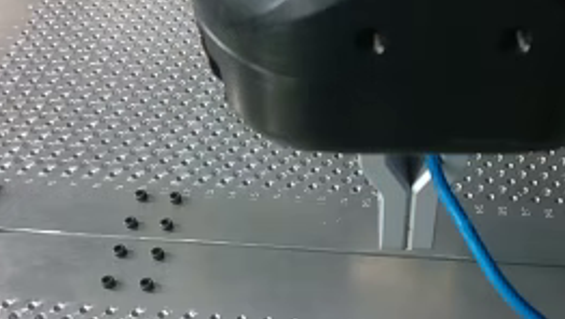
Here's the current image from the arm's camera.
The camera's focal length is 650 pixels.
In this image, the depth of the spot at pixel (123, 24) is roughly 78 centimeters.
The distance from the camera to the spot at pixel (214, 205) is 58 centimeters.
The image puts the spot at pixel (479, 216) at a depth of 55 centimeters.
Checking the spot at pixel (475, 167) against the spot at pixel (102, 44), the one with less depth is the spot at pixel (475, 167).
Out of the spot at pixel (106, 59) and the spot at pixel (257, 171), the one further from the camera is the spot at pixel (106, 59).
